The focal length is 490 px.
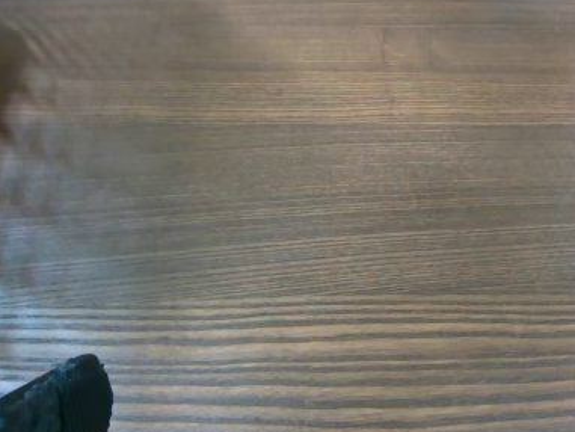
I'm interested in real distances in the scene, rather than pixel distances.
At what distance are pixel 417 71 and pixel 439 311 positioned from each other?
18.2 centimetres

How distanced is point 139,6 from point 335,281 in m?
0.267

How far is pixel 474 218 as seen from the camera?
0.272 metres

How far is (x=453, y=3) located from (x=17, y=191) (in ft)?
1.115

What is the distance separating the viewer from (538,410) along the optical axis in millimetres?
213

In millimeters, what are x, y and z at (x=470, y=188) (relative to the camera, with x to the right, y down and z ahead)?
(110, -17, 283)

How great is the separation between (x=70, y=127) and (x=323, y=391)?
0.219 m

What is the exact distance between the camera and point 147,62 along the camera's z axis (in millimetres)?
348

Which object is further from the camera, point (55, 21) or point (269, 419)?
point (55, 21)

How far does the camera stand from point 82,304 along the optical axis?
25.3cm

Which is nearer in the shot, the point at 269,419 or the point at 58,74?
the point at 269,419

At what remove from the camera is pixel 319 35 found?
0.363 metres

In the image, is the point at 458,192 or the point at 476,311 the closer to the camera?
the point at 476,311

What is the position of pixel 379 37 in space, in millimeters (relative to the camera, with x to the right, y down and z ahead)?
(70, -135, 362)

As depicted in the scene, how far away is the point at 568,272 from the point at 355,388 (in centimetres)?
13.4

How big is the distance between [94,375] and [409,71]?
303mm

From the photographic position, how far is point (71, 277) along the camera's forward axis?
26.1 centimetres

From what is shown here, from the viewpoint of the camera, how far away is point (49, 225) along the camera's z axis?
278 millimetres

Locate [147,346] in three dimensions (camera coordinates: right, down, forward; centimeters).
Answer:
(-6.4, 6.0, 24.0)

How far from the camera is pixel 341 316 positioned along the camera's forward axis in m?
0.243

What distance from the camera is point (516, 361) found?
226mm

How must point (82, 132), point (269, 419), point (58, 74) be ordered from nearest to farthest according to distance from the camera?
point (269, 419) < point (82, 132) < point (58, 74)

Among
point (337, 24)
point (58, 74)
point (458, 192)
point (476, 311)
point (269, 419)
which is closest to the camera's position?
point (269, 419)
